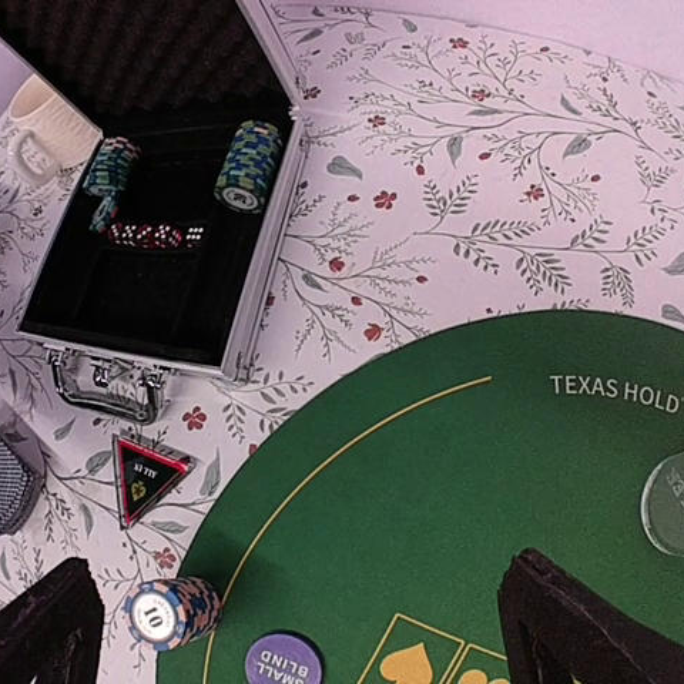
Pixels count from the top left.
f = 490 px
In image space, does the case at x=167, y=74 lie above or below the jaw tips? In the photo, the case at x=167, y=74 is above the jaw tips.
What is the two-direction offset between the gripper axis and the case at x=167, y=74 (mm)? Move the gripper 99 mm to the left and 132 mm up.
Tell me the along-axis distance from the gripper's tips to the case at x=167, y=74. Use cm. Looks like 32.8 cm.
